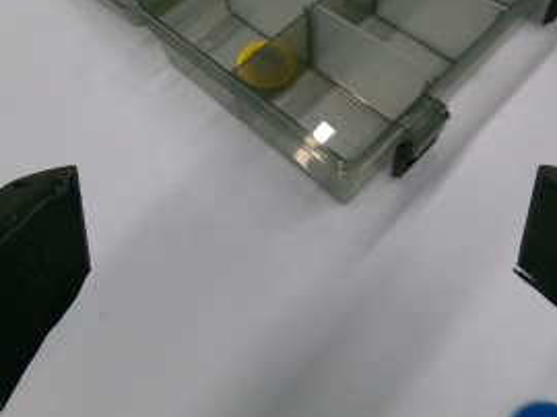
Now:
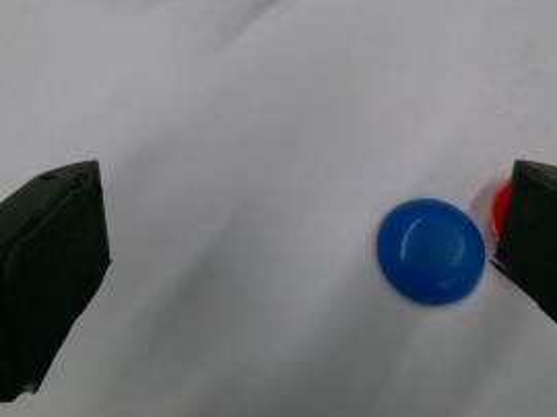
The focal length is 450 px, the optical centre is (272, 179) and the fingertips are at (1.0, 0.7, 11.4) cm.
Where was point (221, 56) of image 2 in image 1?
[360, 267]
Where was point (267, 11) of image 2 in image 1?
[393, 224]
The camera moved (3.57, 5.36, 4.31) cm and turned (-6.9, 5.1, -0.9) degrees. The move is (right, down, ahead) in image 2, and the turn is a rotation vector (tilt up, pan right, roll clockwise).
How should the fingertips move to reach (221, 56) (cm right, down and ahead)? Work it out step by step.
In image 1: (360, 267)
Lens distortion: small
Corrected for the turn = (360, 267) rotated by (6.9, -5.1, 0.9) degrees = (317, 212)
Shift in y = 212 - 56 = 156 px
Pixels from centre = 212 - 179 = 33 px
Depth = (focal length * move down - pixels from centre * move ahead) / shift = (450 * 5.36 - 33 * 4.31) / 156 = (2412 - 142.23) / 156 = 2269.77 / 156 = 14.5 cm
Right of the camera = (x - centre x) * depth / focal length = (221 - 272) * 14.5 / 450 = -1.6 cm
Down from the camera = (y - centre y) * depth / focal length = (56 - 179) * 14.5 / 450 = -4.0 cm
Offset = (right, down, depth) - fingertips = (-1.6, -4.0, 14.5) - (1.0, 0.7, 11.4) = (-2.6, -4.7, 3.1) cm
Would closing now pinch that exact spot? no
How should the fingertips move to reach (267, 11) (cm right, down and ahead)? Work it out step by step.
In image 1: (393, 224)
Lens distortion: small
Corrected for the turn = (393, 224) rotated by (6.9, -5.1, 0.9) degrees = (350, 171)
Shift in y = 171 - 11 = 160 px
Pixels from centre = 171 - 179 = -8 px
Depth = (focal length * move down - pixels from centre * move ahead) / shift = (450 * 5.36 - (-8) * 4.31) / 160 = (2412 - (-34.48)) / 160 = 2446.48 / 160 = 15.3 cm
Right of the camera = (x - centre x) * depth / focal length = (267 - 272) * 15.3 / 450 = -0.2 cm
Down from the camera = (y - centre y) * depth / focal length = (11 - 179) * 15.3 / 450 = -5.7 cm
Offset = (right, down, depth) - fingertips = (-0.2, -5.7, 15.3) - (1.0, 0.7, 11.4) = (-1.2, -6.4, 3.9) cm
Would closing now pinch that exact spot? no
